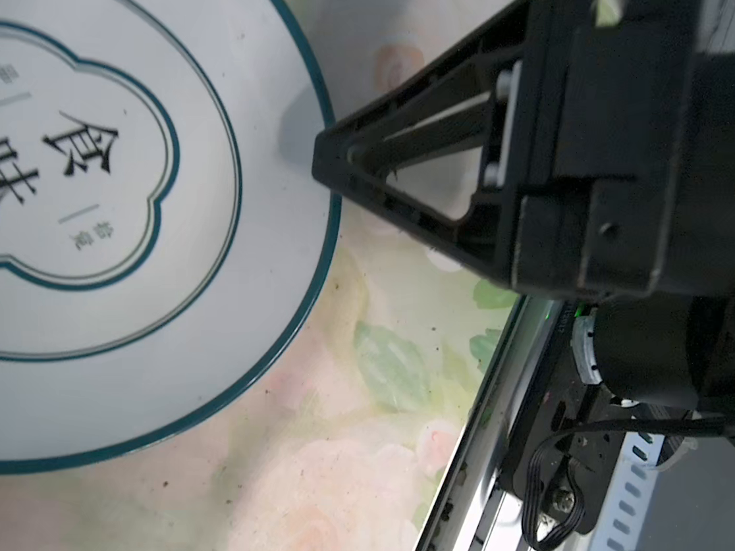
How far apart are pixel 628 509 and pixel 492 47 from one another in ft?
0.860

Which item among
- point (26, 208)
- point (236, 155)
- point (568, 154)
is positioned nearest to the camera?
point (568, 154)

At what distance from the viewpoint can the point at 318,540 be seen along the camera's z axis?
0.178 m

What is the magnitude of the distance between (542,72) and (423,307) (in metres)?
0.122

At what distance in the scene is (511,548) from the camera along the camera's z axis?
21.2cm

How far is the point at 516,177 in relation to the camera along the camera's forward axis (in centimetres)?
9.9

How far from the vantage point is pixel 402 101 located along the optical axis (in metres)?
0.133

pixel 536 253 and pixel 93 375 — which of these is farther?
pixel 93 375

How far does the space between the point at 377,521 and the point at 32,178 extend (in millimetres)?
175

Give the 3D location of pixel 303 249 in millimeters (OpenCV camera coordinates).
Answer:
(-26, -8, 186)

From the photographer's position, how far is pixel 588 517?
22.3cm

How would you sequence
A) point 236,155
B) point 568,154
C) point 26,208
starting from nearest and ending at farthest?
point 568,154
point 26,208
point 236,155

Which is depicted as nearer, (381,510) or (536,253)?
(536,253)

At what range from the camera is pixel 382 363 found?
0.644 feet

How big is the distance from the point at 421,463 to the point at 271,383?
0.080m

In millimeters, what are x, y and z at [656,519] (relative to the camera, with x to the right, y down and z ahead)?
(186, 146, 257)

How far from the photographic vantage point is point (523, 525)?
0.209 metres

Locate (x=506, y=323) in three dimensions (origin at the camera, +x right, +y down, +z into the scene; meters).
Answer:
(0.073, 0.025, 0.226)

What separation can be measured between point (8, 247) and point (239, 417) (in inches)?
3.49

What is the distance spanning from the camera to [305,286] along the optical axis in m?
0.185

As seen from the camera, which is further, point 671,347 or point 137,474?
point 671,347

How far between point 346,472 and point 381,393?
0.034 metres

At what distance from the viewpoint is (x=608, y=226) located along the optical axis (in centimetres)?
8.2
